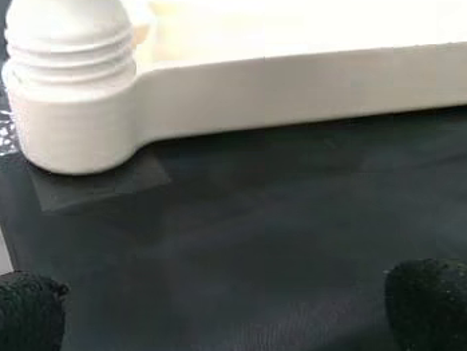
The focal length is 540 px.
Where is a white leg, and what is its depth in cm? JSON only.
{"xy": [70, 66], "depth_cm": 18.8}
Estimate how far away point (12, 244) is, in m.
0.19
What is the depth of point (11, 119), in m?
0.24
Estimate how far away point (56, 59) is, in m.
0.19
